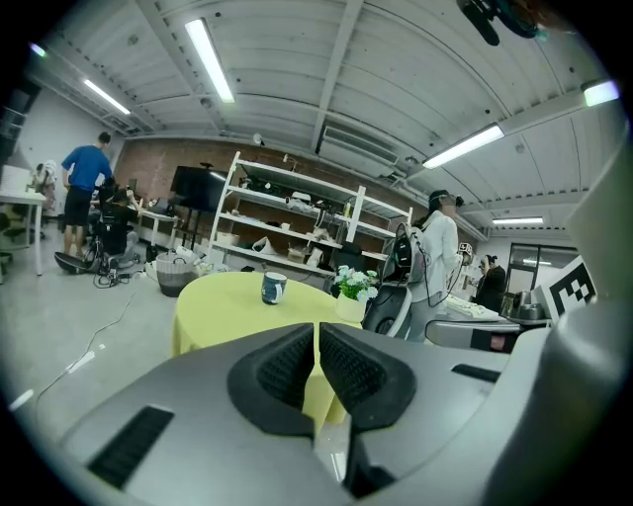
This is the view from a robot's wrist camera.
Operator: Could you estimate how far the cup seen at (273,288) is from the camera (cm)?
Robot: 47.1 centimeters.
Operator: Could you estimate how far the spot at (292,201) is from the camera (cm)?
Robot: 219.8 centimeters.
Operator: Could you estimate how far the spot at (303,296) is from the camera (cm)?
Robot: 66.8 centimeters.
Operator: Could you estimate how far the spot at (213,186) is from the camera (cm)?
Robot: 234.4 centimeters.
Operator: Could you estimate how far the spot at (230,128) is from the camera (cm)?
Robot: 274.3 centimeters.
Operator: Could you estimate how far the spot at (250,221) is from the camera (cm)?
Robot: 218.5 centimeters.
